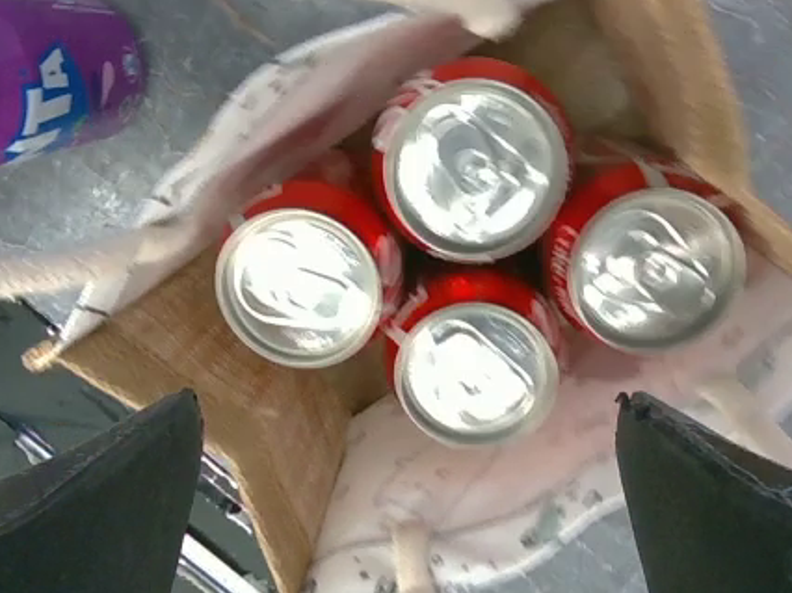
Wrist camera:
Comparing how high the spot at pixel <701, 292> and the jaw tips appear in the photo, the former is higher.
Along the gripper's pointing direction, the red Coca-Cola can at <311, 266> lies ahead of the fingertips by 3.3 in.
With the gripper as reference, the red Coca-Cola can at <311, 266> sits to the left.
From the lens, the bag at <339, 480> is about 11.8 in away.
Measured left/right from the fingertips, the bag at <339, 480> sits 1.2 in left.
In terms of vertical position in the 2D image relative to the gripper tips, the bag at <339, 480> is further down.
